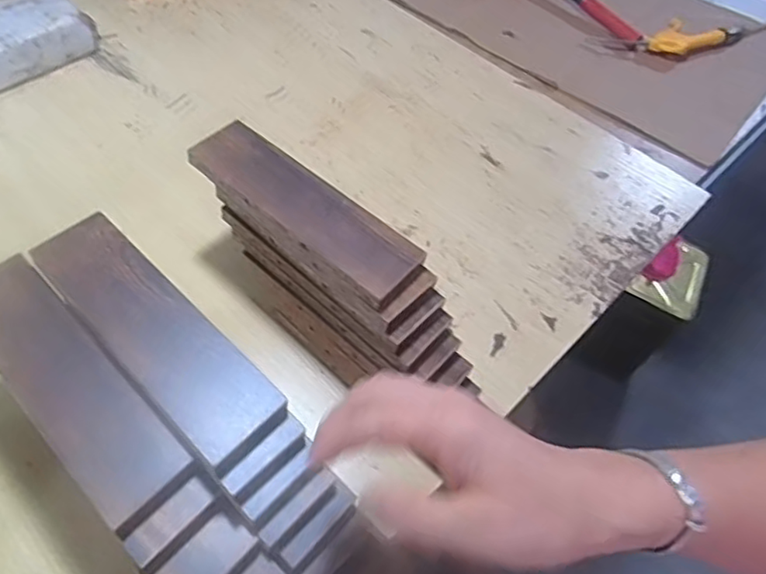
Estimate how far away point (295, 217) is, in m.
0.490
